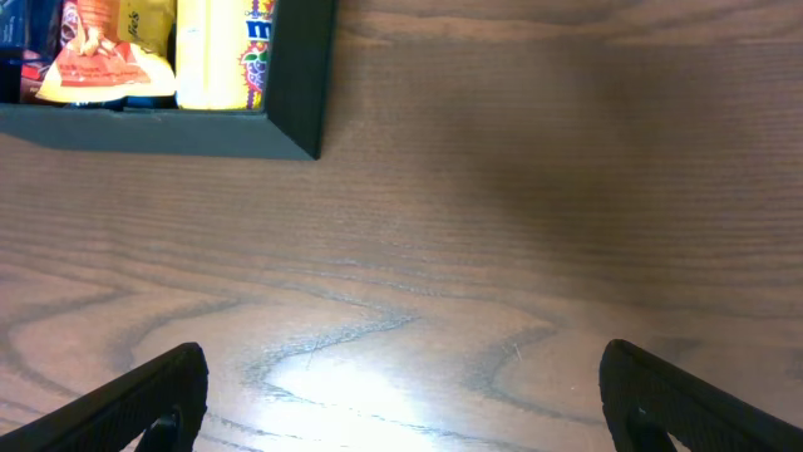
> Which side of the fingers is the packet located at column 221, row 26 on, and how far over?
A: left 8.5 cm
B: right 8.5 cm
A
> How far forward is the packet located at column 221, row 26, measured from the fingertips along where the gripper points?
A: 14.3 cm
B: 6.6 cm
A
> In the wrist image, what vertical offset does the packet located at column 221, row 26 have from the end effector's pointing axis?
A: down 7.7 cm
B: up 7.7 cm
B
